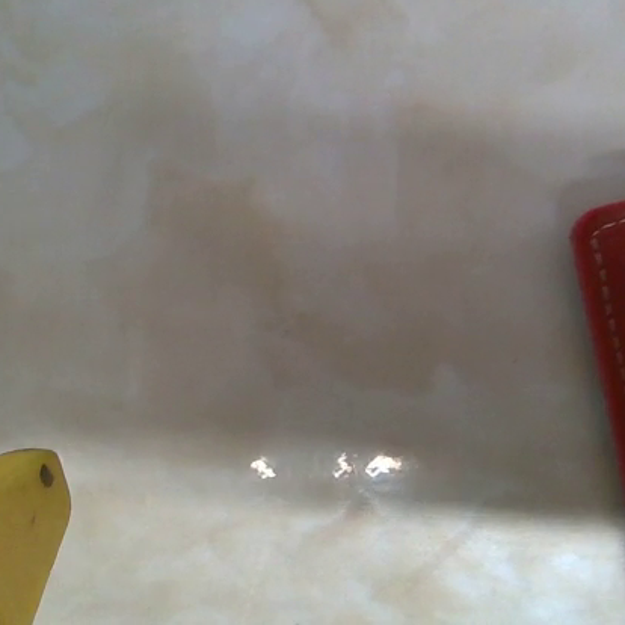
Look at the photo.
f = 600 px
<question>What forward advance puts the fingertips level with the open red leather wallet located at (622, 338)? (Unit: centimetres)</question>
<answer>2.1 centimetres.</answer>
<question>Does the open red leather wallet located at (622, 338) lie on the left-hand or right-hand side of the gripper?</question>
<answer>Right.</answer>
